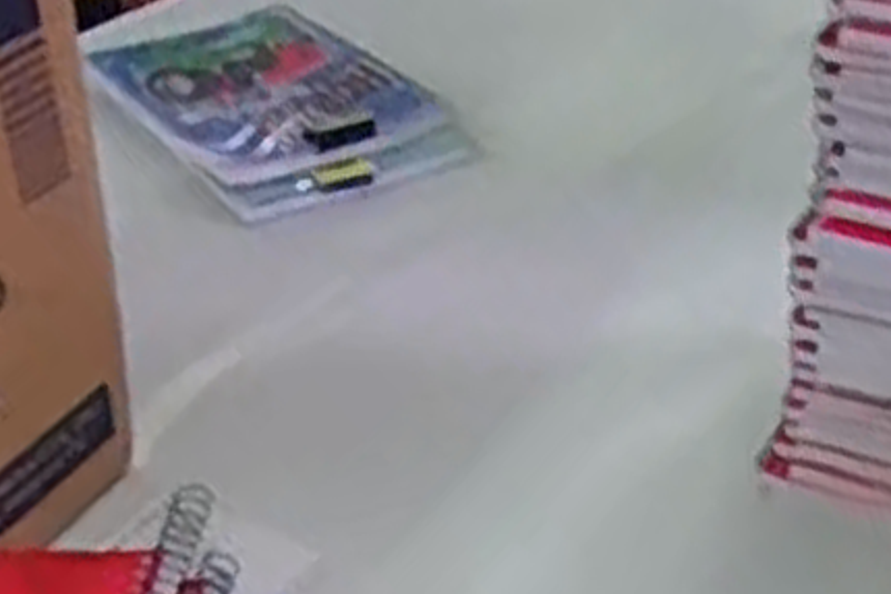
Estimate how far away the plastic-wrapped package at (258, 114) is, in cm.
98.7
